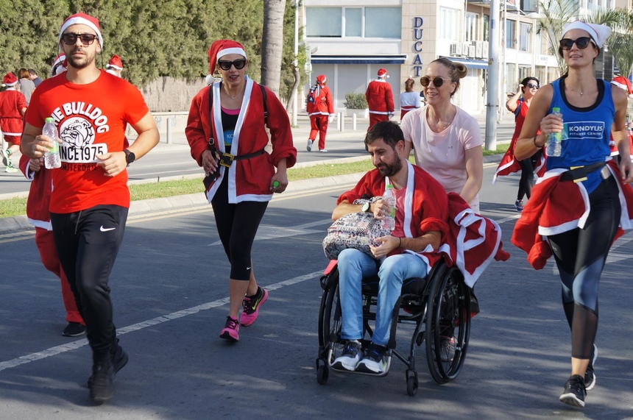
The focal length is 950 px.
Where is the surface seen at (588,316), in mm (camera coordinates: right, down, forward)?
(1413, 554, 4949)

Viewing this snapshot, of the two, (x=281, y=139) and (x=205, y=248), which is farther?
(x=205, y=248)

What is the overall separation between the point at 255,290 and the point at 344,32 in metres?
53.9

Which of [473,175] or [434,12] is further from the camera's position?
[434,12]

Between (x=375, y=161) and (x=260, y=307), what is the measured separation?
2.27 metres

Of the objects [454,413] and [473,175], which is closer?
[454,413]

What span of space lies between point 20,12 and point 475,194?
22.8 metres

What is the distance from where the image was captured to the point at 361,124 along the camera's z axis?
4422cm

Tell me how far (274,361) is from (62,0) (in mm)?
23424

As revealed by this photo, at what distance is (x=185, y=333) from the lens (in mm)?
6324

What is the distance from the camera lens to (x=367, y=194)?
5.44 meters

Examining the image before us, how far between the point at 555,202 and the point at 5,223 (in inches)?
289

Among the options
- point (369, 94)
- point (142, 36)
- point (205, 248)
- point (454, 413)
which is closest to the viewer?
point (454, 413)

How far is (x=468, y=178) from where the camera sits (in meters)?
5.79

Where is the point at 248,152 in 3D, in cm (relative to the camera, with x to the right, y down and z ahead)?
(-44, -37, 618)

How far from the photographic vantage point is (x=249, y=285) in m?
6.51

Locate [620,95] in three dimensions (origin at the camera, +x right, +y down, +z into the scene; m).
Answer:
(1.62, -0.61, 5.07)

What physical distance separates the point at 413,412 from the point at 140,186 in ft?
34.2

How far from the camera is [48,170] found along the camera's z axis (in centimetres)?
614

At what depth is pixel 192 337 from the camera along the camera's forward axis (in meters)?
6.21

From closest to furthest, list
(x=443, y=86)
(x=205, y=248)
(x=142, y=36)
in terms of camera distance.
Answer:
(x=443, y=86) < (x=205, y=248) < (x=142, y=36)

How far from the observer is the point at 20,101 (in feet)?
59.9

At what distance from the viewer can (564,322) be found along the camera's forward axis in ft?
22.2
